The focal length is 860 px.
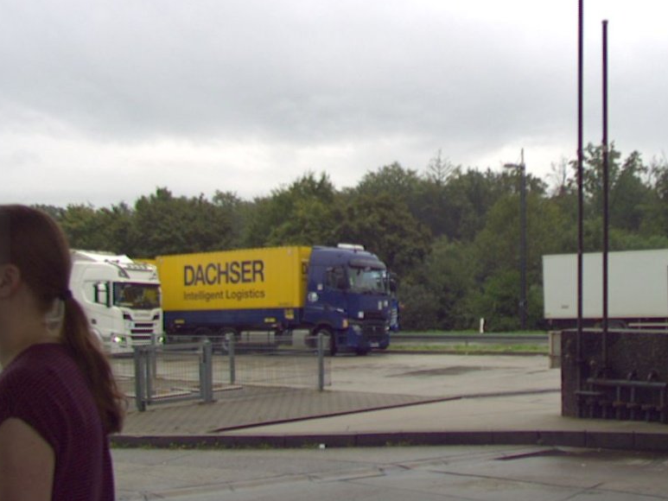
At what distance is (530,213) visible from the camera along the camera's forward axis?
159 ft

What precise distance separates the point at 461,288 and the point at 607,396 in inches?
1700

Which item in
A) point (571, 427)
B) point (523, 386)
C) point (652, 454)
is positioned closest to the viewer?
point (652, 454)

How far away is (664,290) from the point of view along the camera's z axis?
116 ft

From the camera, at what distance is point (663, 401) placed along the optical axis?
9.65 meters

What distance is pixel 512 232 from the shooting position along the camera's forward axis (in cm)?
4760

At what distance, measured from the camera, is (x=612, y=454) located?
8.99 m

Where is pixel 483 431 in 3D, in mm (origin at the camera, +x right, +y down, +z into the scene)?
(1684, 1977, 9508)

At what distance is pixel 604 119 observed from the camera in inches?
397

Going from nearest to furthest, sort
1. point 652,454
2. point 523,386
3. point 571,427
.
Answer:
point 652,454, point 571,427, point 523,386

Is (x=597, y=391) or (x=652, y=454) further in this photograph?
(x=597, y=391)

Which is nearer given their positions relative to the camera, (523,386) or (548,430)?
(548,430)

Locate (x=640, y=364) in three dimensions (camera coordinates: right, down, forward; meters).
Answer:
(3.62, 1.31, 9.89)

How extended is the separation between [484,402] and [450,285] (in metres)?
40.9

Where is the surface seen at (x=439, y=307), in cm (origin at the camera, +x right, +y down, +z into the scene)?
(654, 337, 5241)

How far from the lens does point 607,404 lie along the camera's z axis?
32.7 feet

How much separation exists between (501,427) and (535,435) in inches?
21.4

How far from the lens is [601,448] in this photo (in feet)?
29.8

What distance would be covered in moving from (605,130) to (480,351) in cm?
2133

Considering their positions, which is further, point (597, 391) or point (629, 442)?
point (597, 391)

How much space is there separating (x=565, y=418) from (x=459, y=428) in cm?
162

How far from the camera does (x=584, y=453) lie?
29.5ft

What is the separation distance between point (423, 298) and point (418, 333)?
2.12 meters
